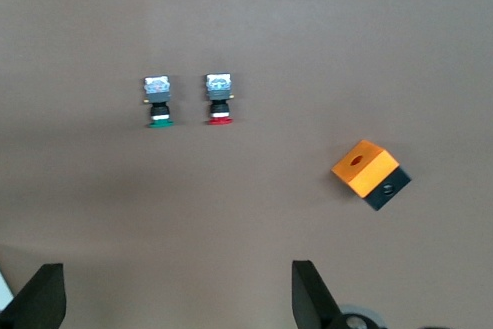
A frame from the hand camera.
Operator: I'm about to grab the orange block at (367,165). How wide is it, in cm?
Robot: 7.3 centimetres
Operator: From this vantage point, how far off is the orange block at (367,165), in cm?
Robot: 56.1 centimetres
